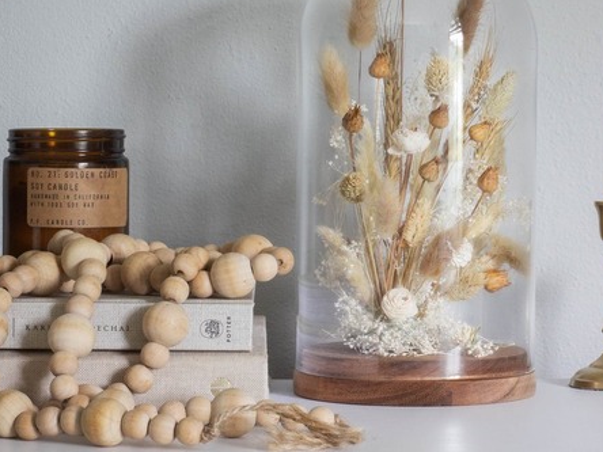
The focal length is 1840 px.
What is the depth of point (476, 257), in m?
1.124
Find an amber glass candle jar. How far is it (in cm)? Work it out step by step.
Location: (64, 185)
Endpoints: (4, 212), (125, 158)
Size in the image = √((125 − 4)² + (212 − 158)²) = 133 px
Real size ≈ 8.2 cm
Distance = focal length × real size ÷ size in the image = 1840 × 8.2 ÷ 133 = 113.4 cm
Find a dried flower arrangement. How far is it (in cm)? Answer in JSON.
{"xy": [414, 171], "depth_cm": 111.5}
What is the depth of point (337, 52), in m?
1.146
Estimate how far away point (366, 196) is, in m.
1.118
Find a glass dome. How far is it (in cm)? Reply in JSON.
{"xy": [417, 181], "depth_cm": 111.4}
